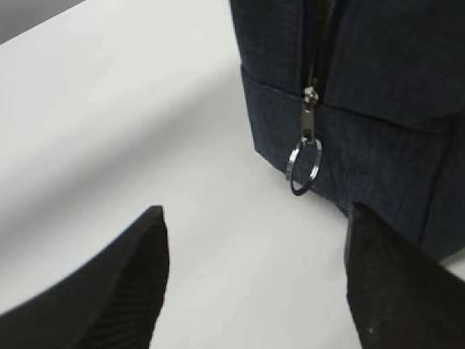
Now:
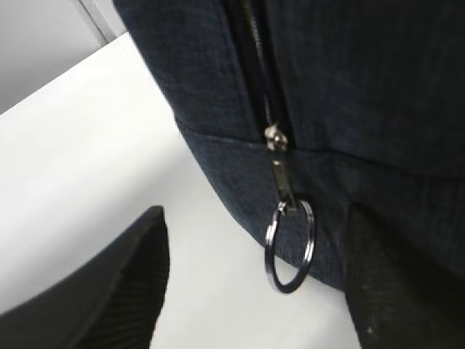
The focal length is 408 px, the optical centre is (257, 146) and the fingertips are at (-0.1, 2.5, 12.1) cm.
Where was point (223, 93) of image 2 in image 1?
[284, 59]
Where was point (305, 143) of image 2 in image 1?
[330, 102]
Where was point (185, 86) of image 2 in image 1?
[260, 49]
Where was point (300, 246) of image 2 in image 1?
[308, 171]
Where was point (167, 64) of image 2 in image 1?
[252, 33]
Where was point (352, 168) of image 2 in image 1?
[357, 122]
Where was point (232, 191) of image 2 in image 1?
[269, 125]
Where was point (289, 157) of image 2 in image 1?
[316, 109]
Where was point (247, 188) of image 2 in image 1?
[281, 125]
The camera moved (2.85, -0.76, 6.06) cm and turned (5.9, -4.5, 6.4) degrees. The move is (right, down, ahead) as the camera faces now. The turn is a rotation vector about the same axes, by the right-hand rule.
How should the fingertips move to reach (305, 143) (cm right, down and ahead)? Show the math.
In image 1: (330, 102)
Lens distortion: small
Corrected for the turn = (330, 102) rotated by (-5.9, 4.5, -6.4) degrees = (360, 134)
Disparity in x = 360 - 305 = 55 px
Pixels from centre = 360 - 257 = 103 px
Depth = (focal length × move right - pixels from centre × move ahead) / disparity = (408 × 2.85 - 103 × 6.06) / 55 = (1162.8 - 624.18) / 55 = 538.62 / 55 = 9.8 cm
Right of the camera = (x - centre x) × depth / focal length = (305 - 257) × 9.8 / 408 = 1.2 cm
Down from the camera = (y - centre y) × depth / focal length = (143 - 146) × 9.8 / 408 = -0.1 cm
From the fingertips = (right, down, depth) - fingertips = (1.2, -0.1, 9.8) - (-0.1, 2.5, 12.1) = (1.3, -2.6, -2.3) cm
Would the fingertips close on that exact spot? no
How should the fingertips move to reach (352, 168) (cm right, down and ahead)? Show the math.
In image 1: (357, 122)
Lens distortion: small
Corrected for the turn = (357, 122) rotated by (-5.9, 4.5, -6.4) degrees = (390, 151)
Disparity in x = 390 - 352 = 38 px
Pixels from centre = 390 - 257 = 133 px
Depth = (focal length × move right - pixels from centre × move ahead) / disparity = (408 × 2.85 - 133 × 6.06) / 38 = (1162.8 - 805.98) / 38 = 356.82 / 38 = 9.4 cm
Right of the camera = (x - centre x) × depth / focal length = (352 - 257) × 9.4 / 408 = 2.2 cm
Down from the camera = (y - centre y) × depth / focal length = (168 - 146) × 9.4 / 408 = 0.5 cm
From the fingertips = (right, down, depth) - fingertips = (2.2, 0.5, 9.4) - (-0.1, 2.5, 12.1) = (2.3, -2.0, -2.7) cm
Would the fingertips close on that exact spot? no
